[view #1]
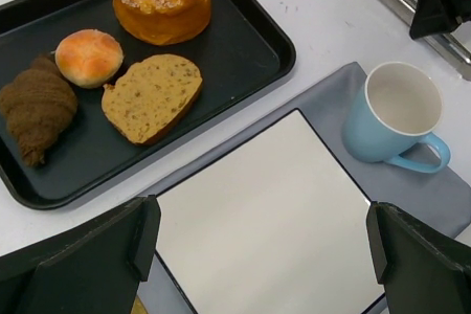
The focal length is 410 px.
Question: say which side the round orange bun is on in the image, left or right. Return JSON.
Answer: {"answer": "left"}

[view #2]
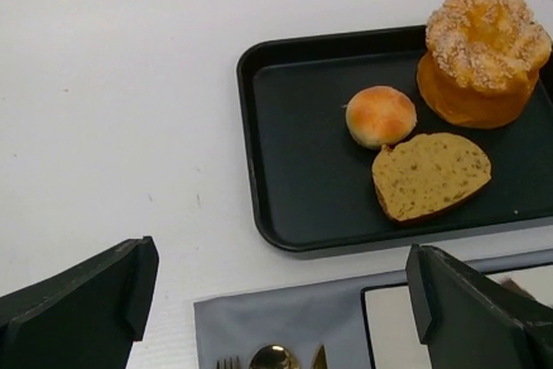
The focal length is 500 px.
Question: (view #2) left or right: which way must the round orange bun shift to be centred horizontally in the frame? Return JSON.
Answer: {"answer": "left"}

